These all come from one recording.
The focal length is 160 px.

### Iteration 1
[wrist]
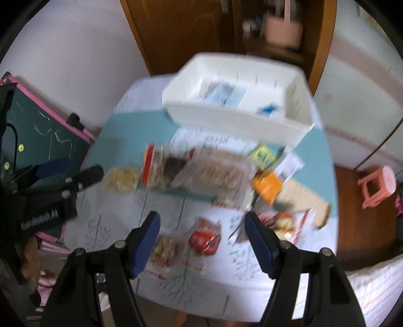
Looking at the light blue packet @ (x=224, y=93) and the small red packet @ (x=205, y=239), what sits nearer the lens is the small red packet.
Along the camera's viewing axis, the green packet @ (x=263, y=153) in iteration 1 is 26.8 cm out.

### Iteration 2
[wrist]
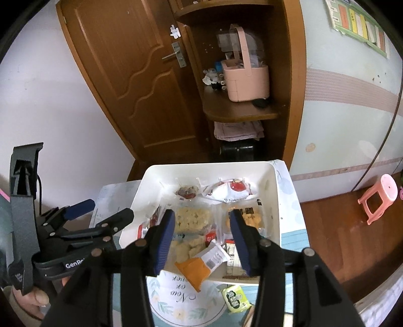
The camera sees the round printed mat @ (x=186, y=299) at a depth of 24.3 cm.
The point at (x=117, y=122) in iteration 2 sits 119.2 cm from the camera.
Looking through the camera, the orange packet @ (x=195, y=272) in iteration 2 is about 18.1 cm away.
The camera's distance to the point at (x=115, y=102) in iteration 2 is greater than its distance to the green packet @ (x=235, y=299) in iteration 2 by 81.8 cm.
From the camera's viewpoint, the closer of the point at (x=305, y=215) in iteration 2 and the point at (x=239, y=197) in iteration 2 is the point at (x=239, y=197) in iteration 2.
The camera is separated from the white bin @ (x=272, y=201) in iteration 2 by 28.1 cm.
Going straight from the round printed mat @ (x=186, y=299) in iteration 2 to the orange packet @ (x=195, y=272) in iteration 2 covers 14.5 cm.
